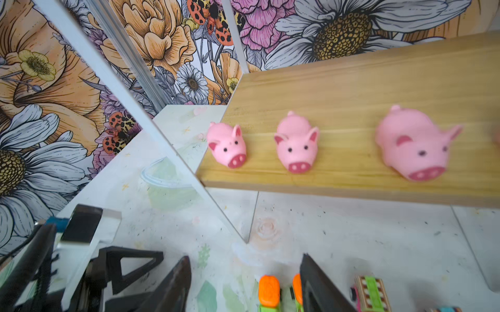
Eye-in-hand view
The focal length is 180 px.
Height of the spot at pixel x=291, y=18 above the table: 17.4 cm
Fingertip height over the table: 18.0 cm
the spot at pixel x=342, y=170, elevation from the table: 16.3 cm
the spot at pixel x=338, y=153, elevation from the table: 16.3 cm
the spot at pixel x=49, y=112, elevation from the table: 16.4 cm
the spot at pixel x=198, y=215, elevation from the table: 0.0 cm
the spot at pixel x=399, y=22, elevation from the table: 13.9 cm
